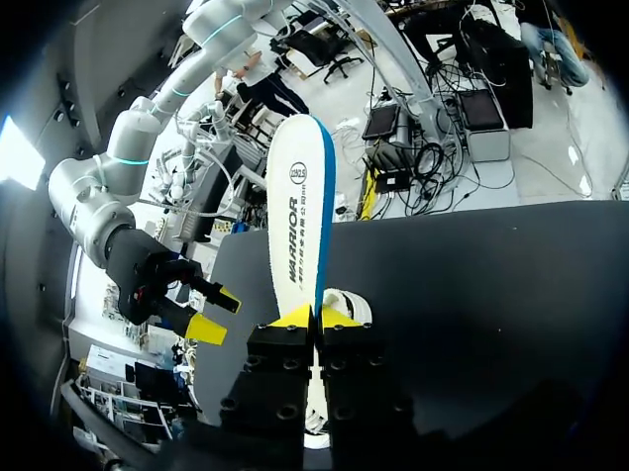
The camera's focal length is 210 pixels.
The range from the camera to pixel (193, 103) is 3.51 metres.
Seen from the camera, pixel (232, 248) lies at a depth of 0.62 metres.
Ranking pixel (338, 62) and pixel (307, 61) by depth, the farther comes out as pixel (307, 61).
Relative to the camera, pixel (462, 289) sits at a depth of 0.20 metres.
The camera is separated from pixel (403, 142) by 0.89 metres.
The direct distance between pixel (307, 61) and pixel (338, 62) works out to 1.02 metres.
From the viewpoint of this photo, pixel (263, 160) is 1.82 metres away.
